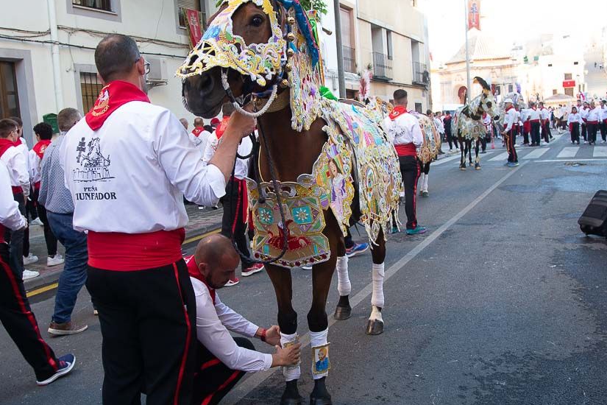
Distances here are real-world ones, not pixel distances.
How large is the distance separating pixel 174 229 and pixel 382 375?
216 cm

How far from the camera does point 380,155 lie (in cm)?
451

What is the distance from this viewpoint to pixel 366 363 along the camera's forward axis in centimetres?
423

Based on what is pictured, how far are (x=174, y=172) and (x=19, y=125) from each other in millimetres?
6644

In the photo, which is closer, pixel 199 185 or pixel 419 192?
pixel 199 185

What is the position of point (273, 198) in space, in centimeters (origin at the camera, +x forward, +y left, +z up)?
(348, 18, 2)

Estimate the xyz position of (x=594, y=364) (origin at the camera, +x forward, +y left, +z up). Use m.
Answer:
(4.00, -1.97, -1.10)

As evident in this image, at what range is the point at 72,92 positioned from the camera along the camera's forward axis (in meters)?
13.1

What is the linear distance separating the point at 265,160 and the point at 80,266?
274 cm

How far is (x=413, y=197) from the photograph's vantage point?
8.64 metres

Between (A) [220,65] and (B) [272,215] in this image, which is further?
(B) [272,215]

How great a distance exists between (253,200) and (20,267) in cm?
367

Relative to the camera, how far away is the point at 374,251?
16.1 feet

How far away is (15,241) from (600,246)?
6.91m

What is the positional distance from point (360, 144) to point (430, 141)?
8304 millimetres

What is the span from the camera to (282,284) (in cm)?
364

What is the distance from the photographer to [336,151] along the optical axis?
11.8ft

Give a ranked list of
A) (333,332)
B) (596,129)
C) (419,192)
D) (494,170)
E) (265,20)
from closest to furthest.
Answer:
(265,20) → (333,332) → (419,192) → (494,170) → (596,129)

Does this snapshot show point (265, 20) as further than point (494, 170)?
No

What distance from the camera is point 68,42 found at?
42.4 feet

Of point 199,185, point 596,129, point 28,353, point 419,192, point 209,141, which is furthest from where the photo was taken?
point 596,129

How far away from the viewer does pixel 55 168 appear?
18.5ft

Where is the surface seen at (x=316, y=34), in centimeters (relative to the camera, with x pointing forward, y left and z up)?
(351, -7, 101)
